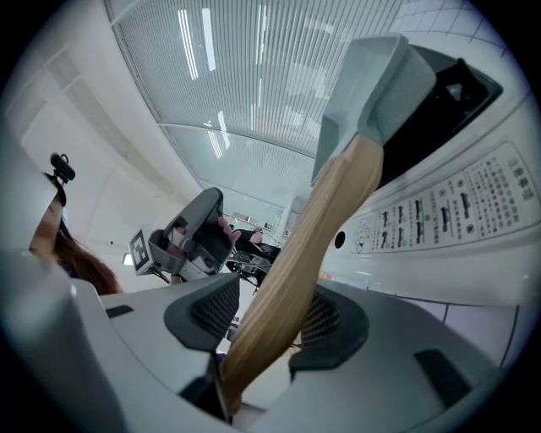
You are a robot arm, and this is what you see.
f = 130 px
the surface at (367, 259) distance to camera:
9.3 cm
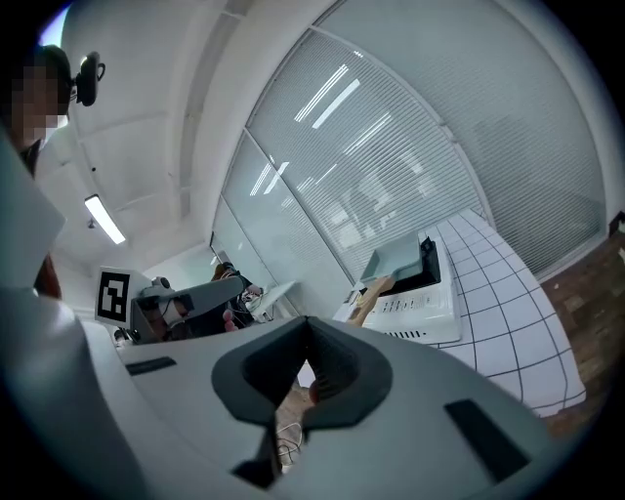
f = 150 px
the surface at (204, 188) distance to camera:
206.5 cm
